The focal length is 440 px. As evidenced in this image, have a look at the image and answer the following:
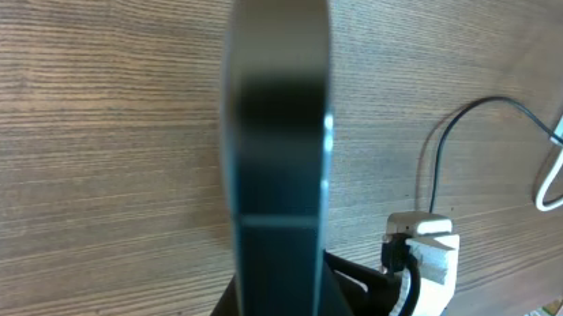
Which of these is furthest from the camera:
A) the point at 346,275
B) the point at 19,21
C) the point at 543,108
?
the point at 543,108

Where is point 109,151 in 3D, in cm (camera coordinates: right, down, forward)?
(-9.5, -0.4, 24.5)

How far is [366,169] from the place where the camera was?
36.4 centimetres

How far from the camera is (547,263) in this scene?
734 millimetres

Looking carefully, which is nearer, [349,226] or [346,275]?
[346,275]

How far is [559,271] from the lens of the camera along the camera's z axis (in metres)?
0.793

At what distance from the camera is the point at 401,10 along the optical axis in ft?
0.972

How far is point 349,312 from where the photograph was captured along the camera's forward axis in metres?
0.071

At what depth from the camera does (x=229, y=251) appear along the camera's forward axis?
333 millimetres

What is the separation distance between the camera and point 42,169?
0.760 feet

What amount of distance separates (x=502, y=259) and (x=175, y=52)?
22.30 inches

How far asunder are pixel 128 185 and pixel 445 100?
262mm

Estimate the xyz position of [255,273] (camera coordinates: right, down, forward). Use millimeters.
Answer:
(-3, 14, 54)

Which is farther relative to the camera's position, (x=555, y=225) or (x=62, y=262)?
(x=555, y=225)

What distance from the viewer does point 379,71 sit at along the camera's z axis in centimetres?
31.6

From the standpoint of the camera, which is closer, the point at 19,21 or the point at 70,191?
the point at 19,21

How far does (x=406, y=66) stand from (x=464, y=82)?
0.077 m

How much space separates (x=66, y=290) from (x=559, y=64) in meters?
0.480

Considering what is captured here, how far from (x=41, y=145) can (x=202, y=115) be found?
8.6 cm

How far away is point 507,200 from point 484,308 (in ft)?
0.783

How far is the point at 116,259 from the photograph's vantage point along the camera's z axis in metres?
0.286

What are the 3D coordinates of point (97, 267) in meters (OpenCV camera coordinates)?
(-0.115, 0.068, 0.281)

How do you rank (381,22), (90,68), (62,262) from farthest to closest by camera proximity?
(381,22) → (62,262) → (90,68)
